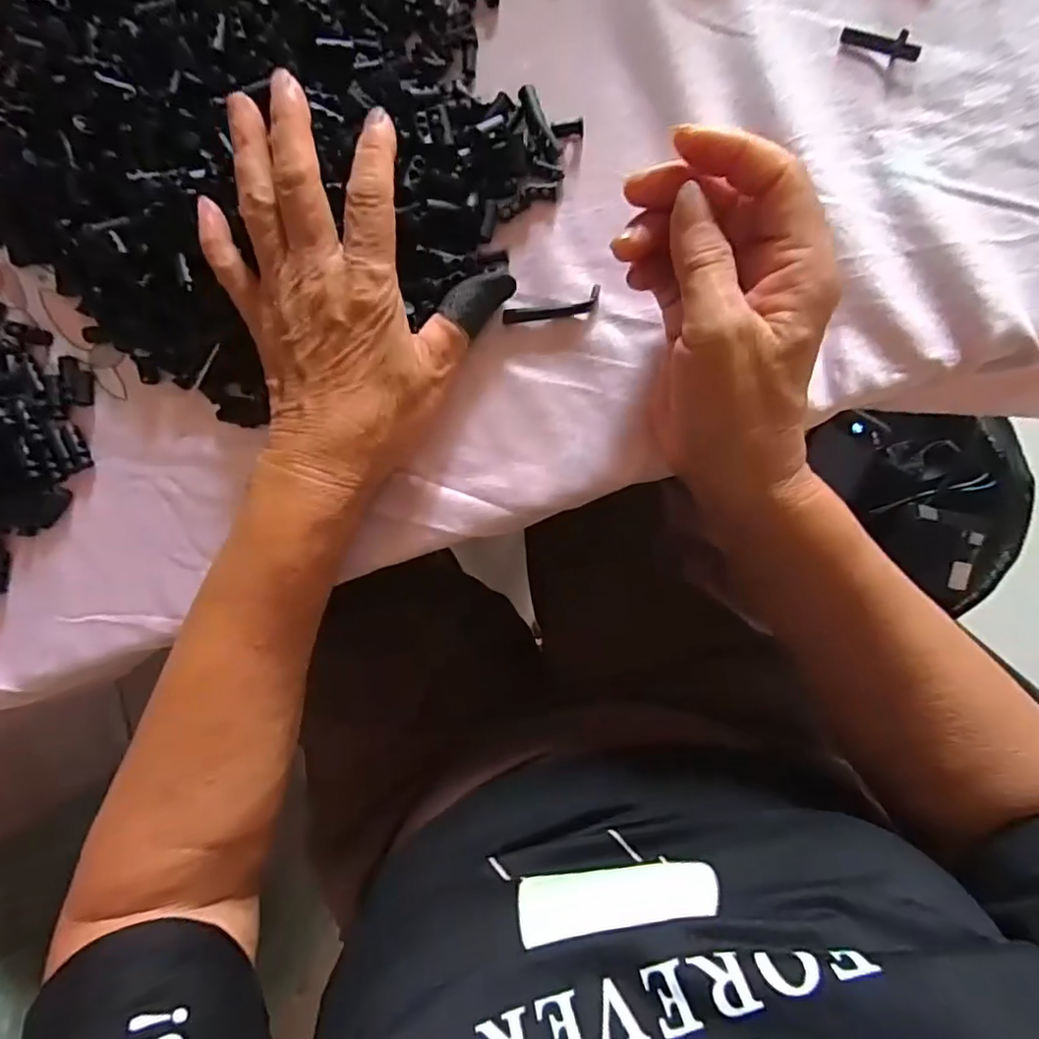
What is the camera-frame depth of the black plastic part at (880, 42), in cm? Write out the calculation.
Edge pixels: (839, 43), (921, 47)
Real span parallel to the image plane ≈ 3.7 cm
Span in the image = √((921 - 839)² + (47 - 43)²) = 82 px
Focal length ≈ 590 px
Distance = focal length × real span / span in the image = 590 × 3.7 / 82 = 26.6 cm
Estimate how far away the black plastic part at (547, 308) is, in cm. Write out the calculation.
Edge pixels: (501, 315), (599, 298)
Real span parallel to the image plane ≈ 5.0 cm
Span in the image = √((599 - 501)² + (315 - 298)²) = 99 px
Distance = focal length × real span / span in the image = 590 × 5.0 / 99 = 29.8 cm
